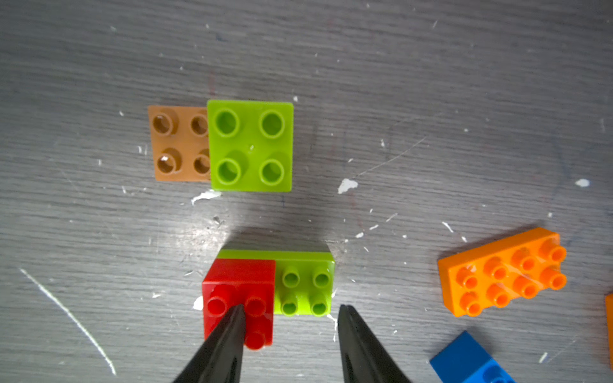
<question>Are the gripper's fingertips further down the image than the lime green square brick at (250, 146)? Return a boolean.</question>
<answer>True.</answer>
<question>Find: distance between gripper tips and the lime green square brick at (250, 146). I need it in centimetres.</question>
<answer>7.1 cm.</answer>
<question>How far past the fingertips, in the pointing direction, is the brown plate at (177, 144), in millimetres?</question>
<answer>31 mm.</answer>
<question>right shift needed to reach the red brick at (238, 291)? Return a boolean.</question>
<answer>False</answer>
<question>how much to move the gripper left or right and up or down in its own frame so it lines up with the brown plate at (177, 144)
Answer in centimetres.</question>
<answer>Left 5.4 cm; up 6.3 cm.</answer>
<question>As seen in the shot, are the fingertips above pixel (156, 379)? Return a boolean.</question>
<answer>True.</answer>
